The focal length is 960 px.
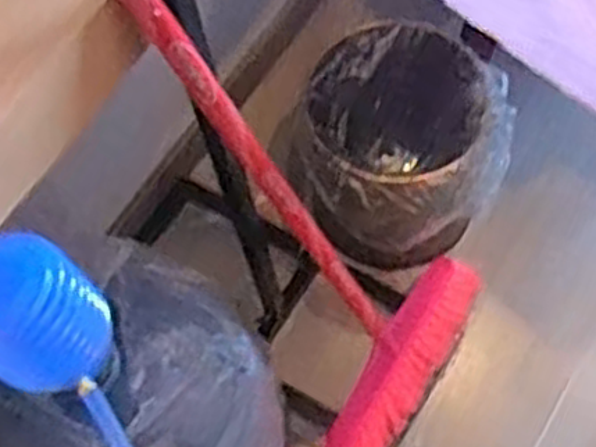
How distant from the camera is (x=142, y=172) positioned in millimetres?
1206

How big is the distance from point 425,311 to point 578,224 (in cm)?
26.1

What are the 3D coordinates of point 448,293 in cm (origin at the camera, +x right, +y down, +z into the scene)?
(18.0, 8.4, 113.4)

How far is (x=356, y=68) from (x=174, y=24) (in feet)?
1.481

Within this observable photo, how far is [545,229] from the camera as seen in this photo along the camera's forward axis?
1.228m

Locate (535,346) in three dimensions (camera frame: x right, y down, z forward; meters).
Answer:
(0.303, 0.157, 1.197)

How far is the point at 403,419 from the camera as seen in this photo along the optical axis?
1146 mm

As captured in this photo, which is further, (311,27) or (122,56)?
(311,27)

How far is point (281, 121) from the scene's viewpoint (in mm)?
1373

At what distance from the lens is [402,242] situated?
3.516 feet

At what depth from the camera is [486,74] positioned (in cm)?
105.7

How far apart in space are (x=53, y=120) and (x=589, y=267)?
78.1 cm

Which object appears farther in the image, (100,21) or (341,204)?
(341,204)

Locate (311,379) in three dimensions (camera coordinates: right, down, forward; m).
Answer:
(0.018, 0.182, 1.127)

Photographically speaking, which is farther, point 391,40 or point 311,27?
point 311,27

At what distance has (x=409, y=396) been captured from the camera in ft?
3.754

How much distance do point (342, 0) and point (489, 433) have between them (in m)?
0.643

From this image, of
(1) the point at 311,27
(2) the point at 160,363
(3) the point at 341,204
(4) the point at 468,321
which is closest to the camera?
(2) the point at 160,363

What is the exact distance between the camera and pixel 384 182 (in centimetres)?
105.0

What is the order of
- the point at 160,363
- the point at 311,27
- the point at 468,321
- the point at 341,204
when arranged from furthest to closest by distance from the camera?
the point at 311,27 → the point at 468,321 → the point at 341,204 → the point at 160,363

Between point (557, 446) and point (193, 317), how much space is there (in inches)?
21.39

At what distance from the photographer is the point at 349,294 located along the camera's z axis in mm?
999

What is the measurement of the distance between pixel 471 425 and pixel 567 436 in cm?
12.1
